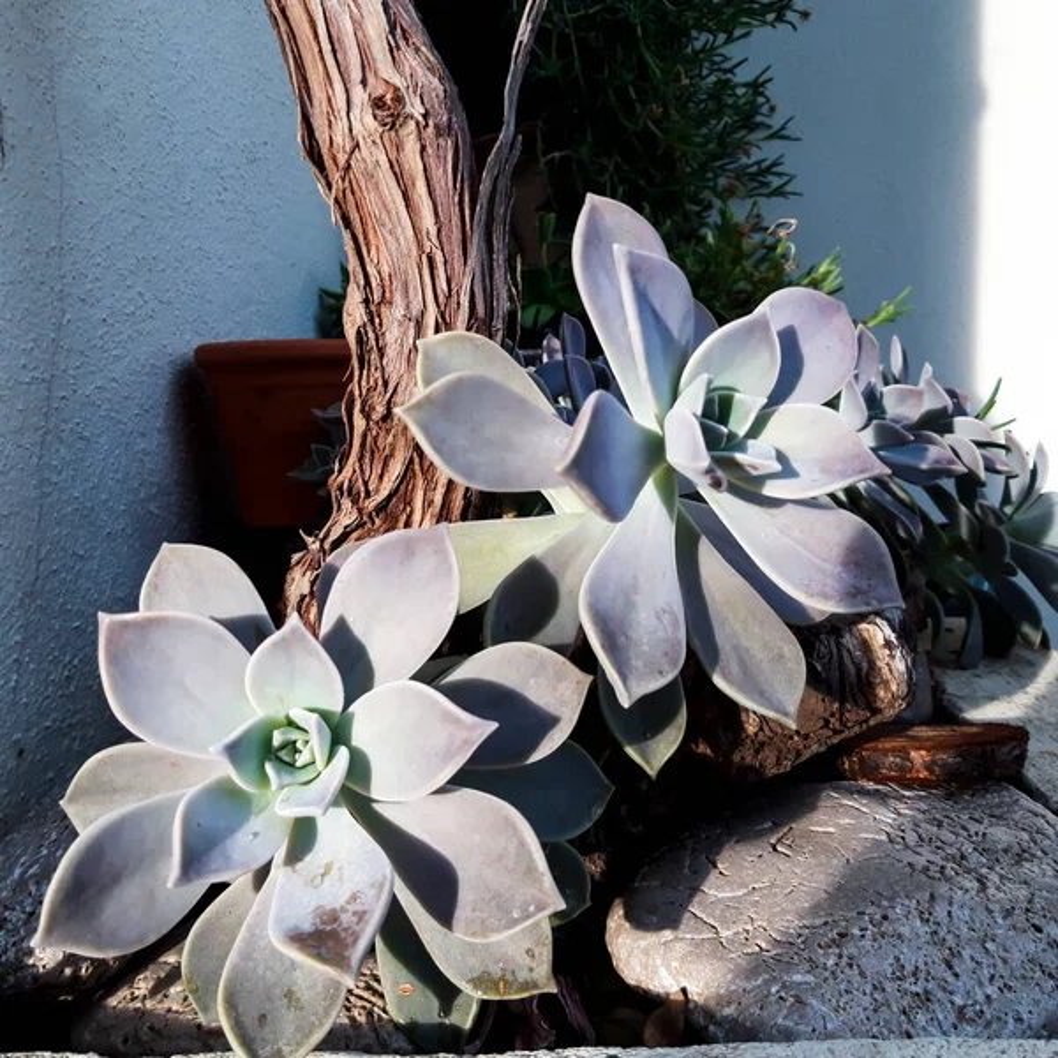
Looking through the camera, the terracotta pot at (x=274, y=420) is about five hundred fifty-eight millimetres away.
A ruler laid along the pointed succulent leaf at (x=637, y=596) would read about sixty millimetres.
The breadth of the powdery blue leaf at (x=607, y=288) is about twenty-six millimetres.
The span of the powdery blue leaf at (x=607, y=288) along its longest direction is sixty-three millimetres.
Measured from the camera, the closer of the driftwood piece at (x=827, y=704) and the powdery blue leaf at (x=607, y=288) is the powdery blue leaf.
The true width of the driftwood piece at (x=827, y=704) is forty millimetres.
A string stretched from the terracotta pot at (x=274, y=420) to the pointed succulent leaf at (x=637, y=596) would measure two hundred sixty-two millimetres.
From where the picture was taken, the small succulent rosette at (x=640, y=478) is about three hundred fifty-five millimetres away.
